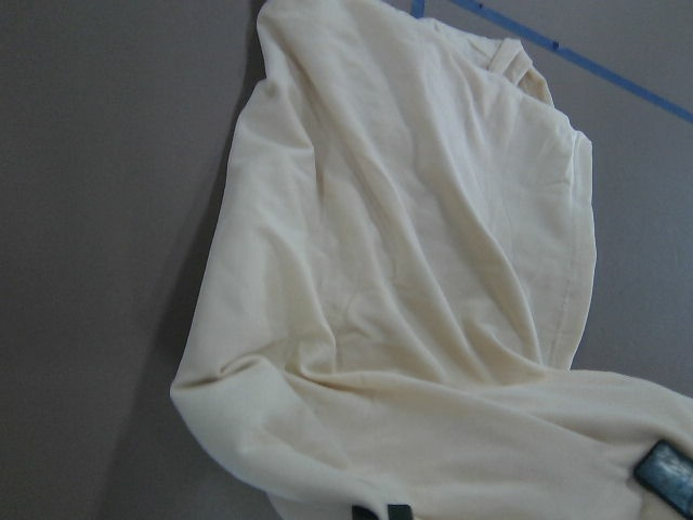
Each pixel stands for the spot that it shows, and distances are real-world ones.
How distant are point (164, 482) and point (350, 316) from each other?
13.3 centimetres

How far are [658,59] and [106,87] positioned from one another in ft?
1.765

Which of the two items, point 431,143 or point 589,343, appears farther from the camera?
point 589,343

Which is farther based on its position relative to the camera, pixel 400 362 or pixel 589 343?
pixel 589 343

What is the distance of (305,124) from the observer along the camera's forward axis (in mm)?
327

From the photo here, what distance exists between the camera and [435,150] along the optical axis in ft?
1.151

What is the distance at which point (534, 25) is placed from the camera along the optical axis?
1.460ft

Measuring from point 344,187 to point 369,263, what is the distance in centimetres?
5.2

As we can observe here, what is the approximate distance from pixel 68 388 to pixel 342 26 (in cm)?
27.7

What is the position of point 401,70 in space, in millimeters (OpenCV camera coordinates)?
(38, -135, 354)

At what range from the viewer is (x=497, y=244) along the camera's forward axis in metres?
0.360

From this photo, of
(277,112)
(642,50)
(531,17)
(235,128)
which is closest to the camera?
(235,128)

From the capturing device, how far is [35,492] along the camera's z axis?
9.35 inches

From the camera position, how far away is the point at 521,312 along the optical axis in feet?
1.188

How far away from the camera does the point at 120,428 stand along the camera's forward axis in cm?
25.6

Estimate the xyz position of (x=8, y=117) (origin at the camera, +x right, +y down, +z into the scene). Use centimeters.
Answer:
(-17.5, -7.5, 25.9)

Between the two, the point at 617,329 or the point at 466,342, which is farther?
the point at 617,329

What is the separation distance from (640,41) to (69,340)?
0.583 m

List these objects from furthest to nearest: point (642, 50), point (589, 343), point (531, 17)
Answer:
point (642, 50)
point (531, 17)
point (589, 343)

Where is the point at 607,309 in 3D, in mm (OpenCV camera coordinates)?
(218, 39, 421)

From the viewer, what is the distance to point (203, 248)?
28.3cm

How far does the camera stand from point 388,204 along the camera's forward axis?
325mm

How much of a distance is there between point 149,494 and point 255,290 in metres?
0.116
